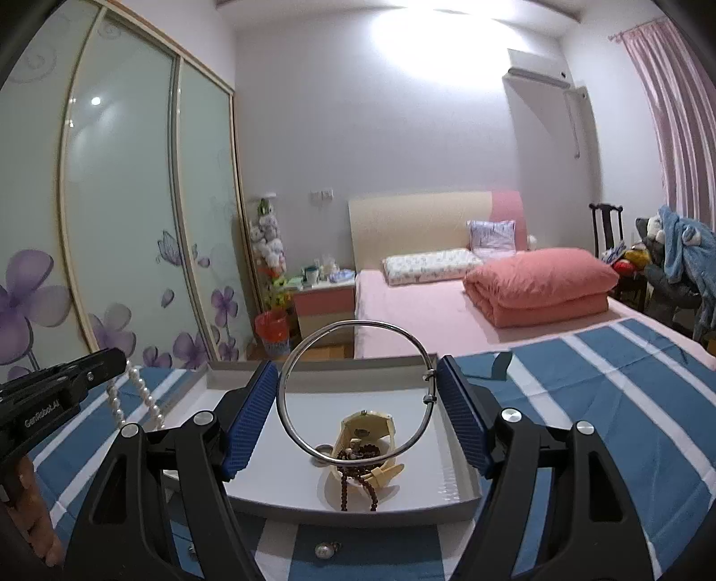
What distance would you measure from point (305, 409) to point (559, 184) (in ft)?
9.21

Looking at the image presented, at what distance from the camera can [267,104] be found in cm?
187.7

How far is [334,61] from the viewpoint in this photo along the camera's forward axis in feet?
5.78

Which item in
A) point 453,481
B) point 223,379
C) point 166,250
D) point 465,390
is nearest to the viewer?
point 465,390

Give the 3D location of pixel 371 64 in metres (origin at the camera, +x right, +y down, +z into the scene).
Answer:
(0.113, -1.914, 1.763)

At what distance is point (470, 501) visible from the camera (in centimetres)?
12.7

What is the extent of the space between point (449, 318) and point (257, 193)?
1781 millimetres

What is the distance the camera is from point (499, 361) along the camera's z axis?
334mm

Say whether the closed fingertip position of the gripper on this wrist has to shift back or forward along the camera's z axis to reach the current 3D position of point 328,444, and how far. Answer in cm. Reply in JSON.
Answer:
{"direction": "forward", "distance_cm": 10.3}

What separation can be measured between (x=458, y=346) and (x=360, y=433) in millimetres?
837

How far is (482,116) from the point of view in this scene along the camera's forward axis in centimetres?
184.8

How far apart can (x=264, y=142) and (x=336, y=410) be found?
228.5cm

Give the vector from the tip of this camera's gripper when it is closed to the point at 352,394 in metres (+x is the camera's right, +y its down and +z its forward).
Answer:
(-0.008, 0.088, 0.186)

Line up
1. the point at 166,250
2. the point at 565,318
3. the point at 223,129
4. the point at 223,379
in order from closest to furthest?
1. the point at 223,379
2. the point at 565,318
3. the point at 166,250
4. the point at 223,129

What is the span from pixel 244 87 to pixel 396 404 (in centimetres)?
268.7

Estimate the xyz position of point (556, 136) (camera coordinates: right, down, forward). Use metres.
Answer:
(1.920, -1.488, 1.830)

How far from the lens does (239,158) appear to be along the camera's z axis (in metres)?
2.00

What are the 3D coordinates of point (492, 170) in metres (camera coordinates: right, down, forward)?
(1.135, -1.010, 1.969)

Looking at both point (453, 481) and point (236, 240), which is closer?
point (453, 481)

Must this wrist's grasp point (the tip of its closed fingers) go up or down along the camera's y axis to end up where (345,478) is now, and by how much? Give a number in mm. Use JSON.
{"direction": "down", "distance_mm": 105}

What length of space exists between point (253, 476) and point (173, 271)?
1403 mm

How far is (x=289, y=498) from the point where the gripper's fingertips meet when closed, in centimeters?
15.5

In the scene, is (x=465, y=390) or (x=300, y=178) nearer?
(x=465, y=390)

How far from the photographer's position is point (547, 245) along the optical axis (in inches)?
82.64

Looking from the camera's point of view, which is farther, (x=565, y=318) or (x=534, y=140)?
(x=534, y=140)

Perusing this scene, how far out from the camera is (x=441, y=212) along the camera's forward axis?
6.628 feet

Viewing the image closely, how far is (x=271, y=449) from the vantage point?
0.768ft
